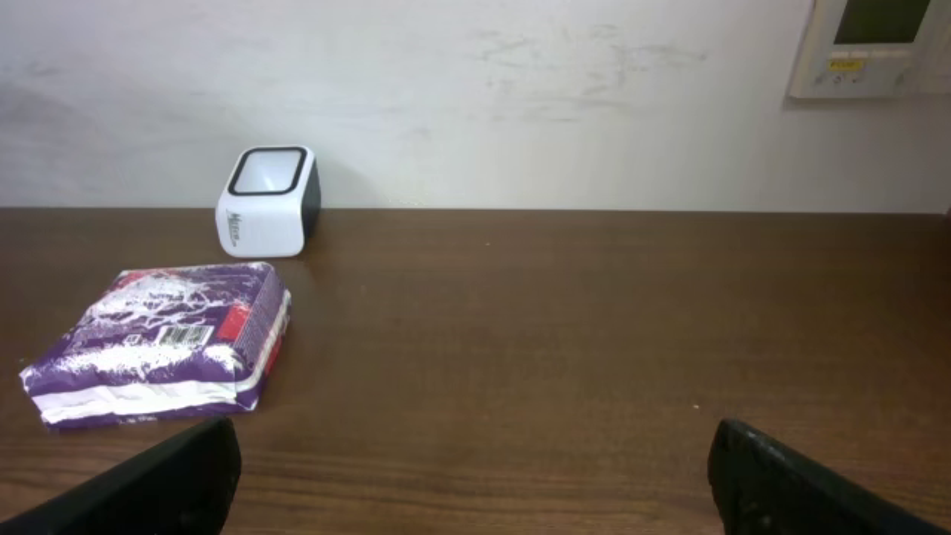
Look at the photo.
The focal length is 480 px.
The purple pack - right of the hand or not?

No

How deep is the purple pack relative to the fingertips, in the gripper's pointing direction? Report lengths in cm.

Approx. 17.6 cm.

